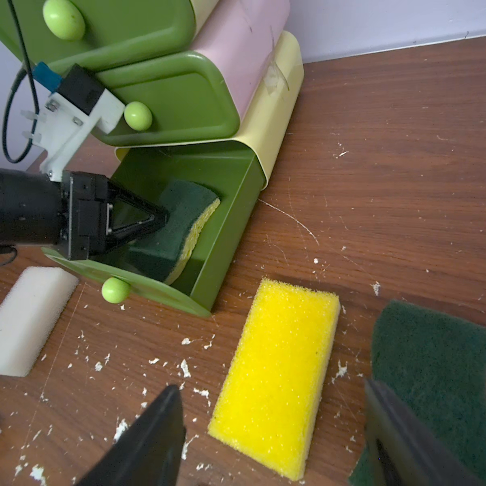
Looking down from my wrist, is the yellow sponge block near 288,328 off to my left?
nope
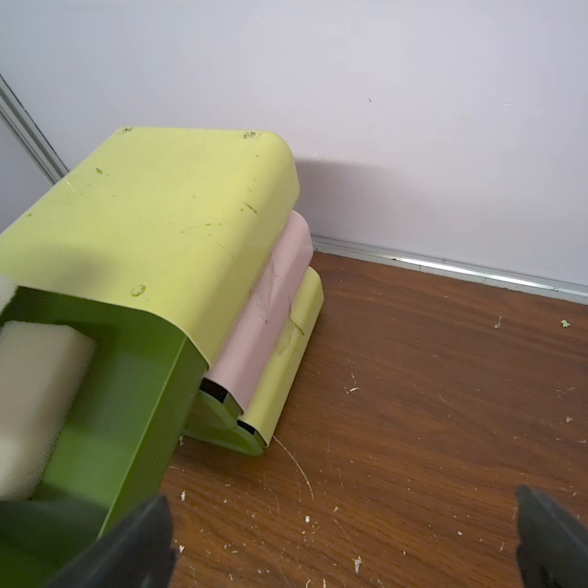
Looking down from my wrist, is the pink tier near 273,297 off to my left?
yep
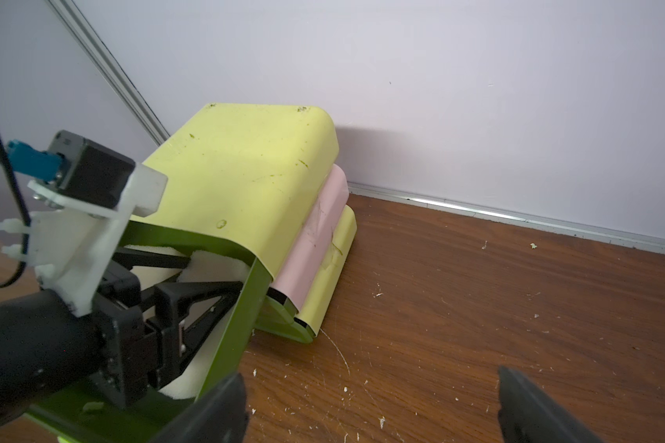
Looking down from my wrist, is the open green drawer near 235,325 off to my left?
yep
